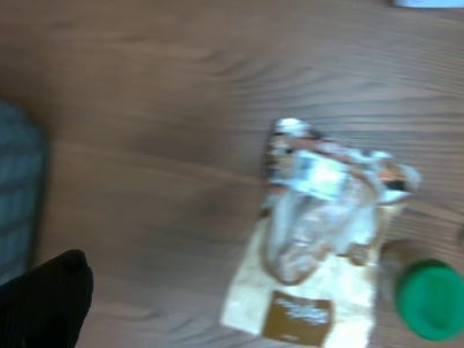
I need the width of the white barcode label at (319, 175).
5.1 centimeters

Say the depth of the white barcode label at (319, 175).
36.8 centimeters

